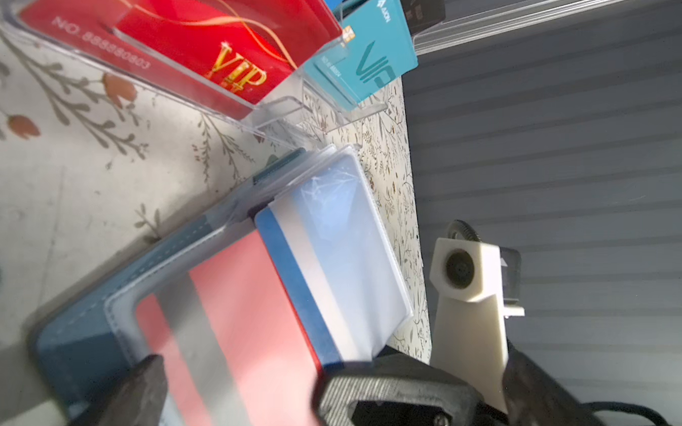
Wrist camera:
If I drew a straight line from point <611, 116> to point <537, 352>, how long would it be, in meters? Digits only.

0.442

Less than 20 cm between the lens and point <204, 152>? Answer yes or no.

Yes

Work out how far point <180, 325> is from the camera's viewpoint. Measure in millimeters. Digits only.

106

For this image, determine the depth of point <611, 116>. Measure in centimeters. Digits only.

64.7

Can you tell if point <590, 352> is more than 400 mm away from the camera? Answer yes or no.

Yes

